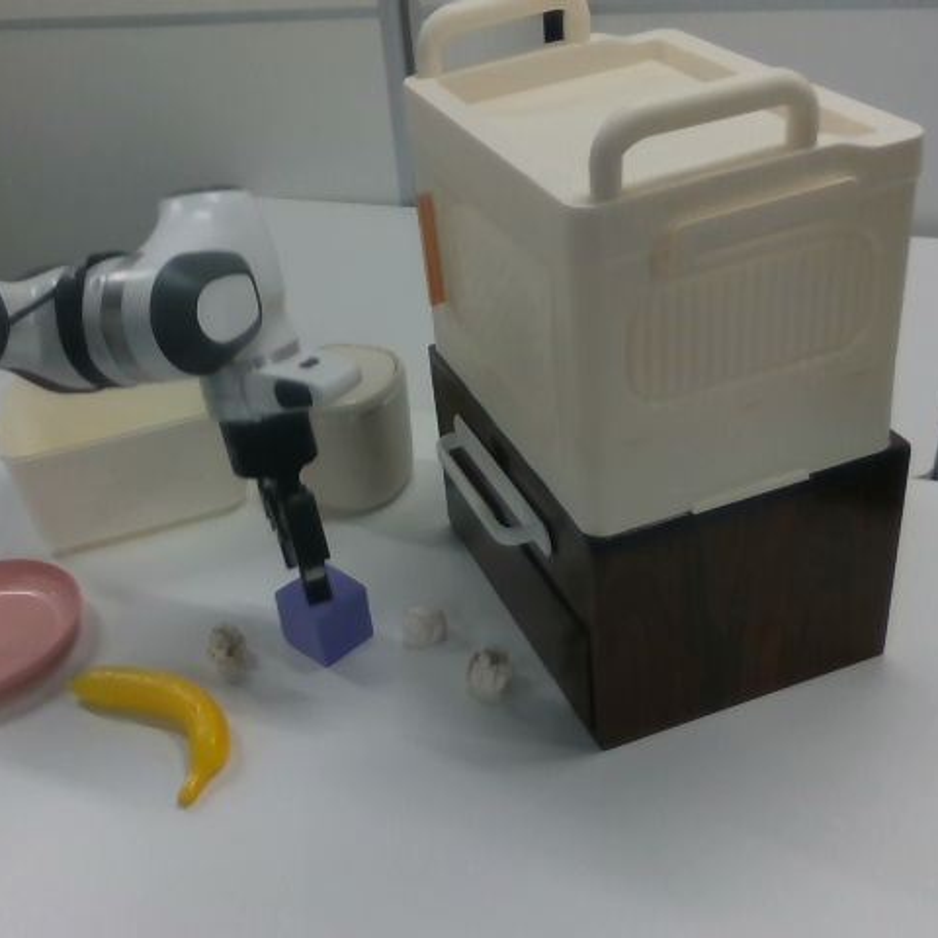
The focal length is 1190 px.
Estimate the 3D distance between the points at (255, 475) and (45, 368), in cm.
18.6
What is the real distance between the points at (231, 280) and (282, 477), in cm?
17.8
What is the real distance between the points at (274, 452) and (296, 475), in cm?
2.7
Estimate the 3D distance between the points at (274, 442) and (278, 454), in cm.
1.0
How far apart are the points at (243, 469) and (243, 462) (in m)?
0.007
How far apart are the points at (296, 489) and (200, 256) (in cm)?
21.3
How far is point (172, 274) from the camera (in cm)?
82.6
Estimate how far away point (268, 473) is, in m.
0.958
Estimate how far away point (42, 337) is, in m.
0.866
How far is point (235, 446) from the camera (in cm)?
95.9
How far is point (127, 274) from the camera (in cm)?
83.6
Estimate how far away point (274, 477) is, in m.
0.959
